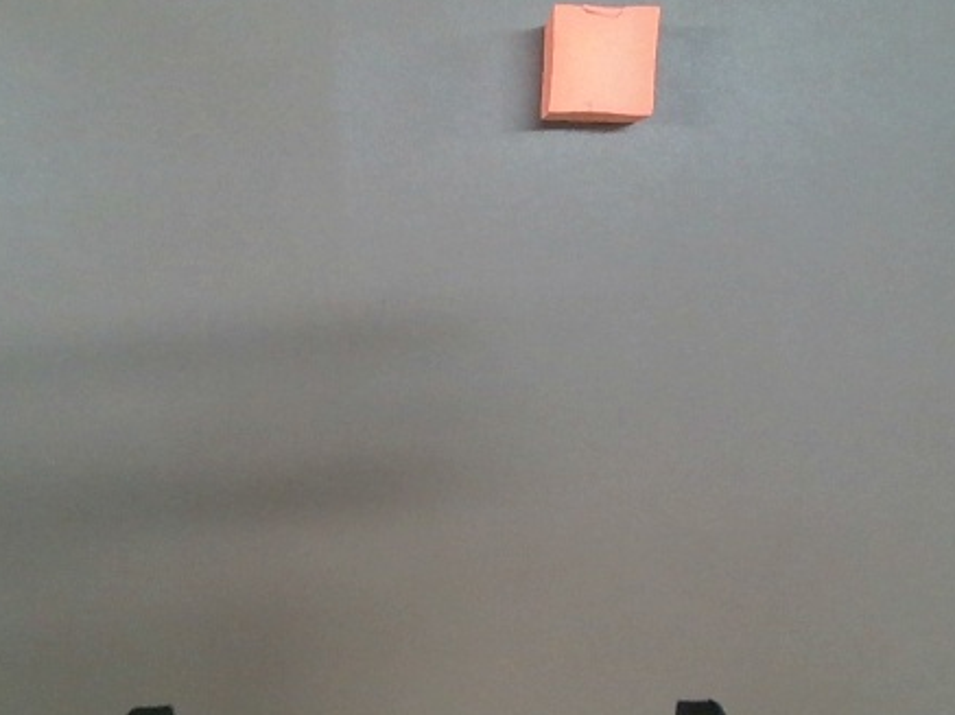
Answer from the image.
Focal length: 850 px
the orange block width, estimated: 2.5 in
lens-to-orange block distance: 19.5 in
